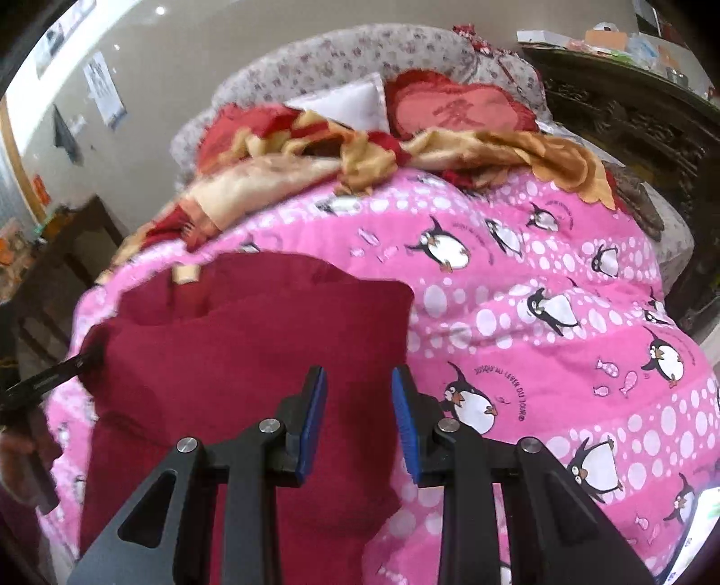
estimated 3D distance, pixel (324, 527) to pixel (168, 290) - 279 millimetres
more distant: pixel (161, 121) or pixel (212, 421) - pixel (161, 121)
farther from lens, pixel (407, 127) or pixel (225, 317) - pixel (407, 127)
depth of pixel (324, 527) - 110 millimetres
